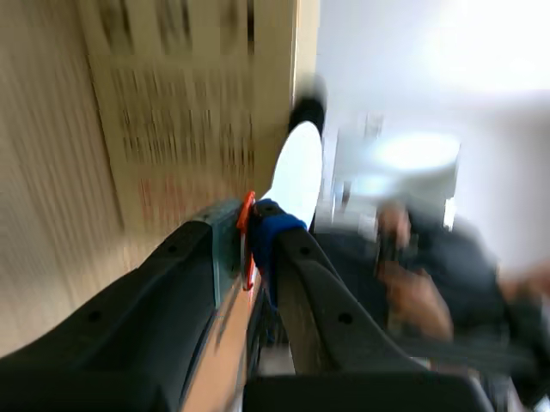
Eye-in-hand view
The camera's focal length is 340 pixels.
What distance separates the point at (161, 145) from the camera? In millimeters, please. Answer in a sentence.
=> The camera sees the point at (161, 145) at a depth of 179 mm.
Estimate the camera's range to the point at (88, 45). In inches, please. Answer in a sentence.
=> The point at (88, 45) is at a depth of 6.3 in.
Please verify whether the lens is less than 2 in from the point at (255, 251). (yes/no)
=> No.
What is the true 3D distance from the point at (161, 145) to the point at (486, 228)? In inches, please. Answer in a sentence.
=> The point at (486, 228) lies at a distance from the point at (161, 145) of about 107.0 in.
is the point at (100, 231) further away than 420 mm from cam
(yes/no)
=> No.
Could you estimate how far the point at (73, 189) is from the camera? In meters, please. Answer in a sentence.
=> In camera coordinates, the point at (73, 189) has a depth of 0.169 m.
